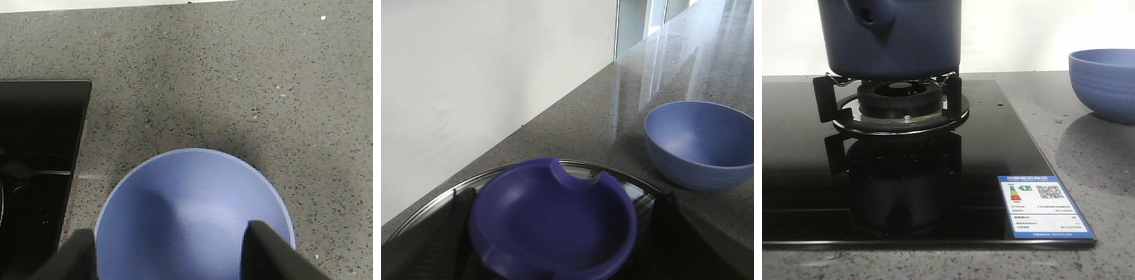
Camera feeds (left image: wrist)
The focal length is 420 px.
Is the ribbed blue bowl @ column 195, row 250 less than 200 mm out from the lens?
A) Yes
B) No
B

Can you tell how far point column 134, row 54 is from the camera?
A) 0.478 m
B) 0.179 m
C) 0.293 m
A

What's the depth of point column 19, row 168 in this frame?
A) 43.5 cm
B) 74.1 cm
A

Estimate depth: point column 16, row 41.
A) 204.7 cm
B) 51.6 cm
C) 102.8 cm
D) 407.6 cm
B

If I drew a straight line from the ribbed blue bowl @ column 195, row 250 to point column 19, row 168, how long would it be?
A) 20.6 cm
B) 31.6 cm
A

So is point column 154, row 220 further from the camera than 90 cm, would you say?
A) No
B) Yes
A

